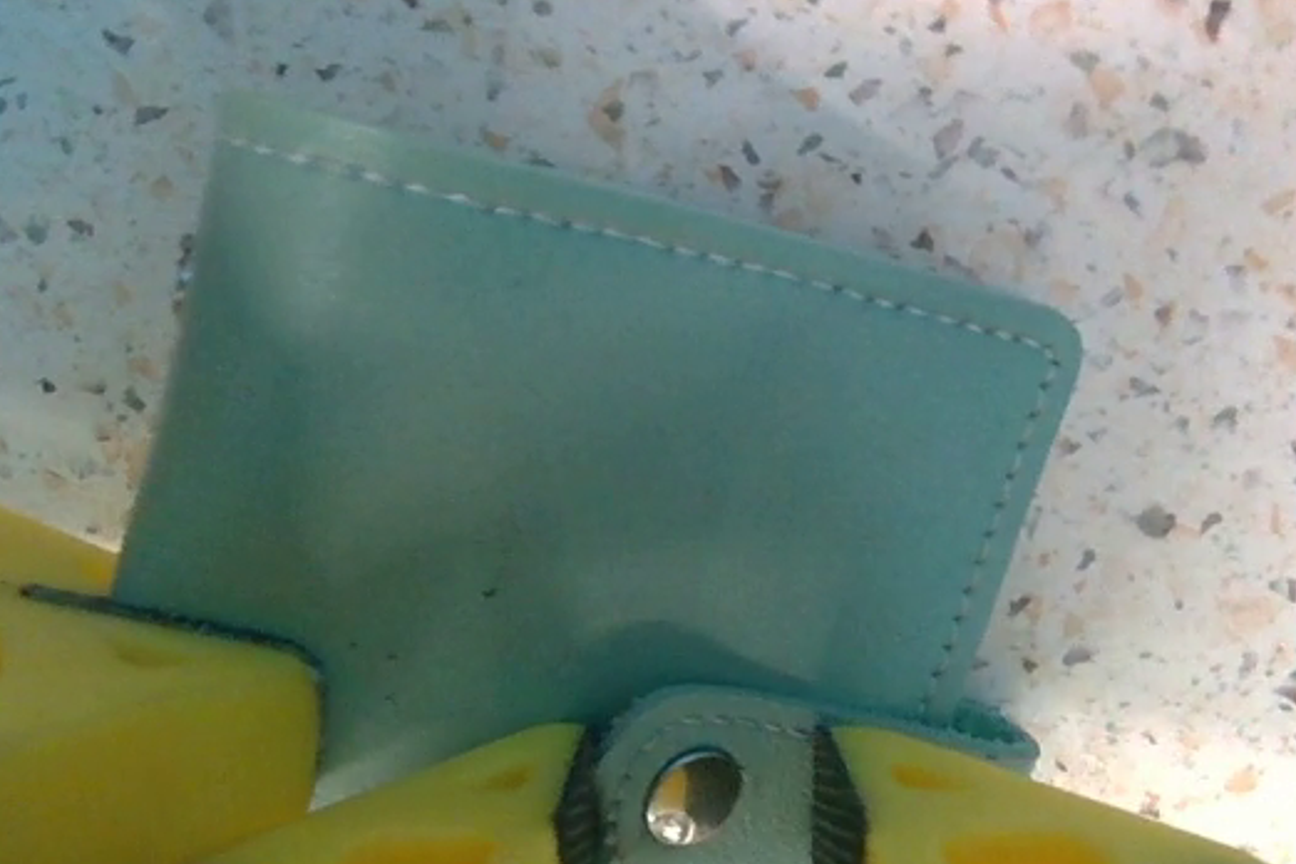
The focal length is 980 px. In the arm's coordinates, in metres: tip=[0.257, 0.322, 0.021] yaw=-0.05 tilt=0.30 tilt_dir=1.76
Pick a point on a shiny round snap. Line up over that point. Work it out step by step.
Shiny round snap: at (696, 790)
Spot straight below the gripper: (710, 775)
Error right in the picture: about -0.001 m
Error up in the picture: about 0.001 m
Picture right, in the arm's axes = (cos(yaw), sin(yaw)) = (cos(-0.05), sin(-0.05)) = (0.999, -0.050)
Picture up, in the arm's axes = (-sin(yaw), cos(yaw)) = (0.050, 0.999)
Move = error right * picture right + error up * picture up = -0.001 * (0.999, -0.050) + 0.001 * (0.050, 0.999) = (-0.001, 0.001) m
New position = tip + move = (0.257, 0.322) + (-0.001, 0.001) = (0.256, 0.323) m
Distance to move = sqrt((-0.001)^2 + 0.001^2) = 0.001 m
Lined up before the move (within 0.02 m)? 0.001 < 0.02, so yes
